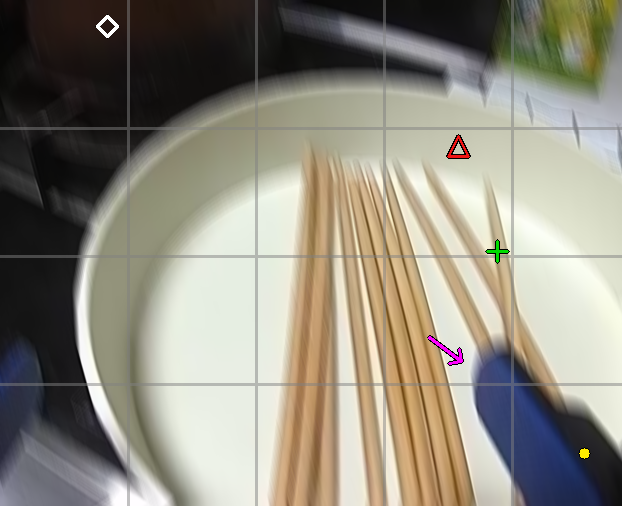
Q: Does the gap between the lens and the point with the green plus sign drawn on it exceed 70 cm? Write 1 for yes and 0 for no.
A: 0
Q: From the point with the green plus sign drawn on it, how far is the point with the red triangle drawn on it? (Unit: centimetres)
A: 7.2 cm
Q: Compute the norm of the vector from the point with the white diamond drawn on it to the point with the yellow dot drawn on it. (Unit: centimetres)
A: 29.4 cm
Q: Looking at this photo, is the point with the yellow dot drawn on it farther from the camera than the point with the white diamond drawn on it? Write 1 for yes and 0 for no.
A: 0
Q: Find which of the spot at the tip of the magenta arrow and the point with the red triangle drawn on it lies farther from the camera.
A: the point with the red triangle drawn on it
